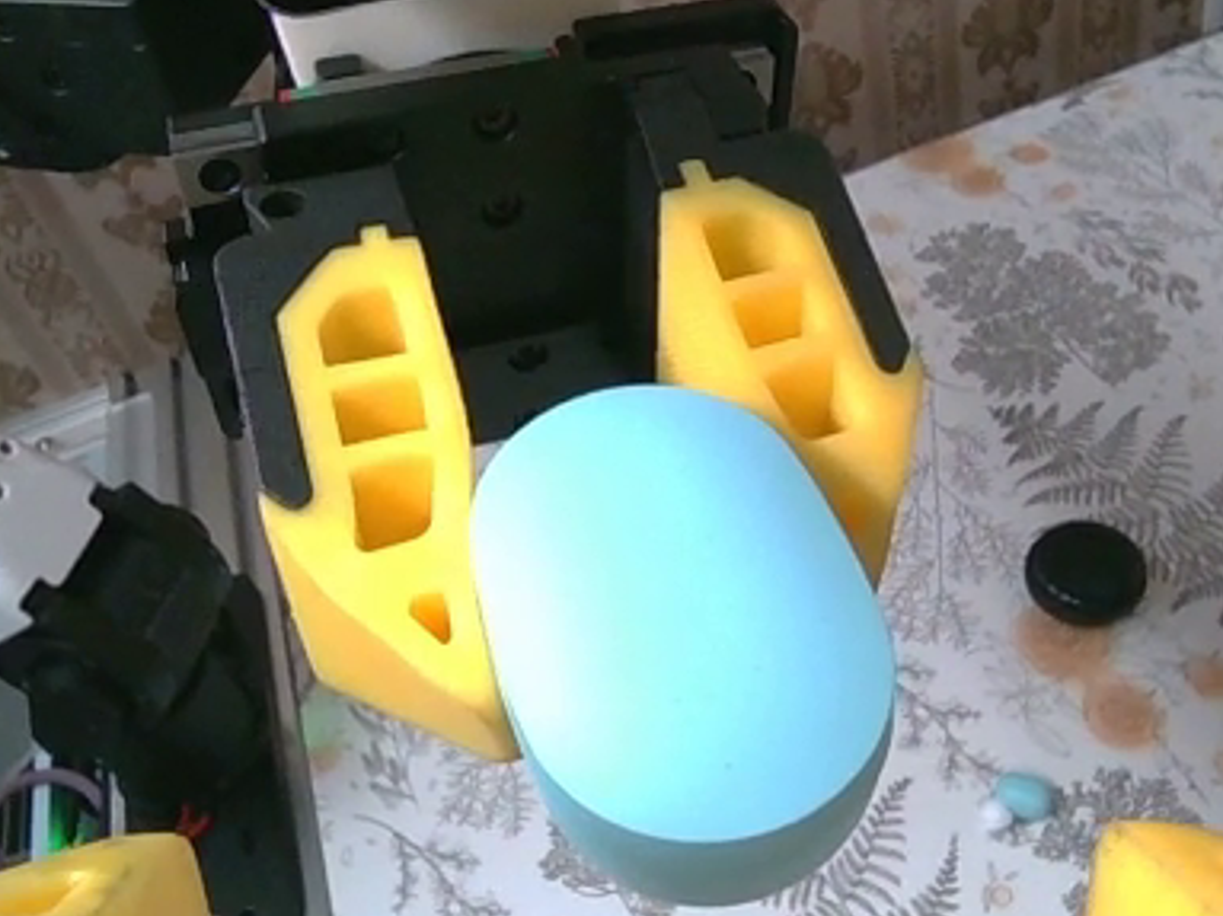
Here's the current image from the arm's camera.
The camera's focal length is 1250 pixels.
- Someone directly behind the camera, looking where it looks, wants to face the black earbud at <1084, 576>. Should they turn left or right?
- right
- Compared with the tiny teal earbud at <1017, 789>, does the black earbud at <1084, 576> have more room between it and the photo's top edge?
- no
